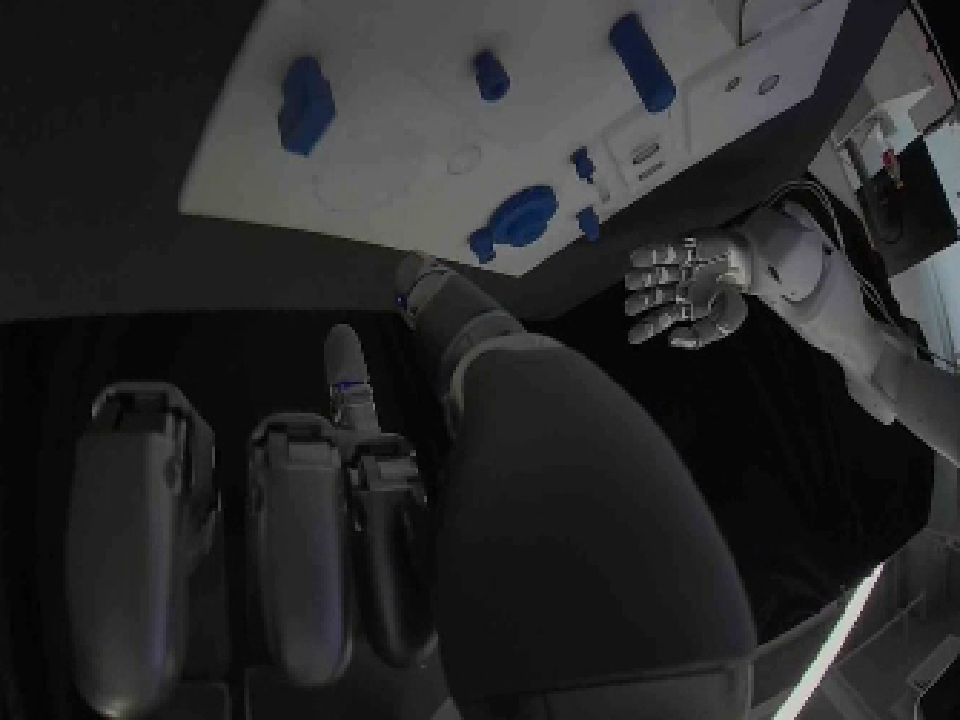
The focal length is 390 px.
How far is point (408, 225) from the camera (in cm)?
26.7
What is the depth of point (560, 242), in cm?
41.2
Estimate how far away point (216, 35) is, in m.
0.106
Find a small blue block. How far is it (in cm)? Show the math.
Position in the image: (308, 104)
Opposite edges: (306, 58), (306, 153)
Size in pixels = 153 - 58 = 95 px
Real size: about 3.0 cm
Depth = focal length * real size / size in pixels = 390 * 3.0 / 95 = 12.3 cm
